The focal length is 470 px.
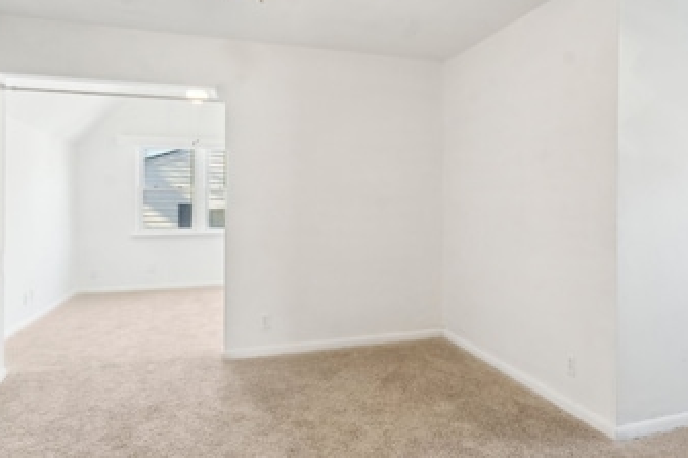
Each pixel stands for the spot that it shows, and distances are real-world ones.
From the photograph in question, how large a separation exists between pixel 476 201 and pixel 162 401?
2602 mm

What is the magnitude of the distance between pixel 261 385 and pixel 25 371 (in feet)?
5.87

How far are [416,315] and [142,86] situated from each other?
286 centimetres

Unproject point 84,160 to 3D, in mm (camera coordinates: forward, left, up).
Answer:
(6808, 3349, 887)

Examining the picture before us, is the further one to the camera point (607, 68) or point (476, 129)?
point (476, 129)

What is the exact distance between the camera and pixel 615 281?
2.28 metres

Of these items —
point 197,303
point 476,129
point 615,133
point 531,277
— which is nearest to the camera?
point 615,133

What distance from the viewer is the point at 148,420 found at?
9.17 ft

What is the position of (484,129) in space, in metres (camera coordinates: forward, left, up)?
(3.58, -1.12, 0.76)

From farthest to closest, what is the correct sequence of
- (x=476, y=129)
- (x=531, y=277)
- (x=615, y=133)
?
(x=476, y=129) > (x=531, y=277) > (x=615, y=133)

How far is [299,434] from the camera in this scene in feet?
8.23

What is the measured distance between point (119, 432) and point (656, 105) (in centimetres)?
332

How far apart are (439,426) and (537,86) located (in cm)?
216

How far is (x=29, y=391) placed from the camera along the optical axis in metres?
3.31

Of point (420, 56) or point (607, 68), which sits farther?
point (420, 56)

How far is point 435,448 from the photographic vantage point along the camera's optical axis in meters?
2.27

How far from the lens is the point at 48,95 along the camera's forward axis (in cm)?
510

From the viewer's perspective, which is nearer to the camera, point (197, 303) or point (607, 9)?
point (607, 9)

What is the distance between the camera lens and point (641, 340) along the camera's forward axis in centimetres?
229

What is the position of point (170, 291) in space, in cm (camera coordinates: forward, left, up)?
(683, 229, -88)

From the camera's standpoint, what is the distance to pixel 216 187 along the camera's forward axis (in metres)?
7.28

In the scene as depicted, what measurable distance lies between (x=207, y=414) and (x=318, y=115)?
2400 mm

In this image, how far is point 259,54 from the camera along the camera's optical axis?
3880mm
